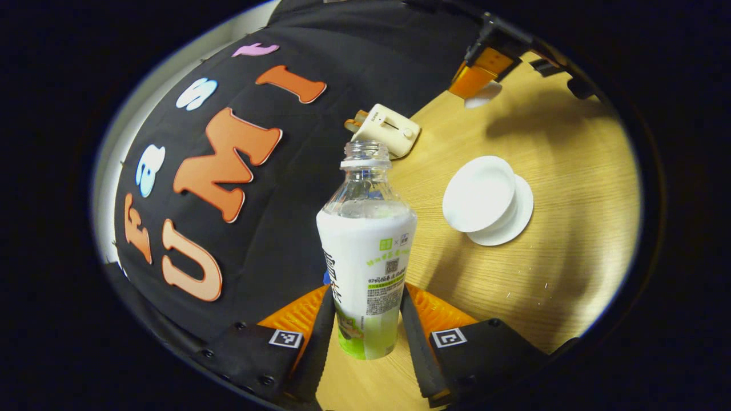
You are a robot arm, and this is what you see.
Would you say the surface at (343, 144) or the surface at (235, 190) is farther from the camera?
The surface at (343, 144).

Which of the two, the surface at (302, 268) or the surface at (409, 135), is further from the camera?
The surface at (302, 268).

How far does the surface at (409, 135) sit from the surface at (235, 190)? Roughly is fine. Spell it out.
Five hundred forty-seven millimetres.

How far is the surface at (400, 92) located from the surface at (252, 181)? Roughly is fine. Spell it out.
Six hundred forty-two millimetres.

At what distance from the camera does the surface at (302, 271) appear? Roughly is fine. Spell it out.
Five hundred fifty-one millimetres.

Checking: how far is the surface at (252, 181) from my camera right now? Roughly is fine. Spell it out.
Four hundred ninety millimetres.

